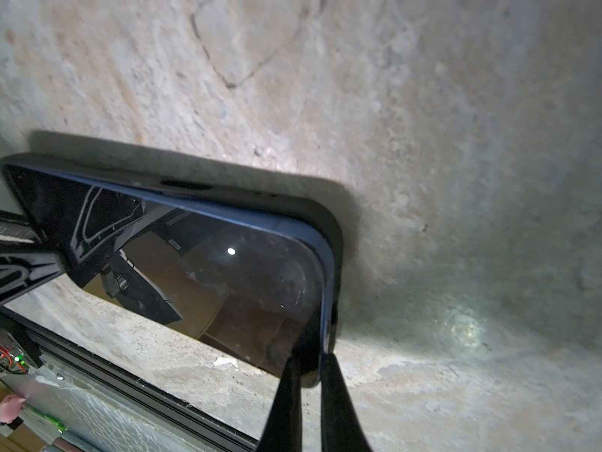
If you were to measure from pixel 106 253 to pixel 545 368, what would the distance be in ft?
0.54

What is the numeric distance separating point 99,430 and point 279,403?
1.670ft

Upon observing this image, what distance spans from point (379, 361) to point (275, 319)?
0.151 ft

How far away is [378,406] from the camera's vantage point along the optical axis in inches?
4.58

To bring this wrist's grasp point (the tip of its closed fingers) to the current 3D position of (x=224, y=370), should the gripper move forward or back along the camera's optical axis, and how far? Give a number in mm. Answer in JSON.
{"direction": "forward", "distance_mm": 62}

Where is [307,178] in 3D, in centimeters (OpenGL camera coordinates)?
(0.2, 1.3, -7.5)

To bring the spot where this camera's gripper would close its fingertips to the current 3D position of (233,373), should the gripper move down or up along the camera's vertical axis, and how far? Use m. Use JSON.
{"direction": "down", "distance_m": 0.033}

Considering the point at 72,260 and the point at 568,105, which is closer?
the point at 568,105

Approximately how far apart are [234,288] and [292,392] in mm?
37

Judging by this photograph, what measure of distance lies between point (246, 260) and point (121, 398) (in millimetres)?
288

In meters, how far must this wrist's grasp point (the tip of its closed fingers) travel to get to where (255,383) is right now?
0.07

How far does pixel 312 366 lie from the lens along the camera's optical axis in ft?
0.31

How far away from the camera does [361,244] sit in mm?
79

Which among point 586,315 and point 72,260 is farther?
point 72,260

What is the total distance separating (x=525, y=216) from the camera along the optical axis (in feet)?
0.19

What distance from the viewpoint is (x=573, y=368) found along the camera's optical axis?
0.07m

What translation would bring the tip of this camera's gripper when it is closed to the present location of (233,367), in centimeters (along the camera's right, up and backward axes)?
(-4.1, -2.8, -5.5)

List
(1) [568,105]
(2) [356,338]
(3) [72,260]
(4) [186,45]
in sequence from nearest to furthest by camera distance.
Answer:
(1) [568,105] < (4) [186,45] < (2) [356,338] < (3) [72,260]

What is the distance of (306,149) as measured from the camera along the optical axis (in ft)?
0.23

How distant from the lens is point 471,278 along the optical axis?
0.232ft

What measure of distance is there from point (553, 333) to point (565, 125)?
0.180 ft

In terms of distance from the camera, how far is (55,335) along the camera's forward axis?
255mm

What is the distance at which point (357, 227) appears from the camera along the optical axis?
0.08 m

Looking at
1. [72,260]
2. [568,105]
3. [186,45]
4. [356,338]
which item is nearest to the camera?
[568,105]

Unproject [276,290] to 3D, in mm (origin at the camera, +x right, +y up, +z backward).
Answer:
(-8, -20, -85)

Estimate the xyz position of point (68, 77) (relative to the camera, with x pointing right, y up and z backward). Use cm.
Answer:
(-8.0, 4.8, -9.0)

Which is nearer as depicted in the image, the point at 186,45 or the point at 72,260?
the point at 186,45
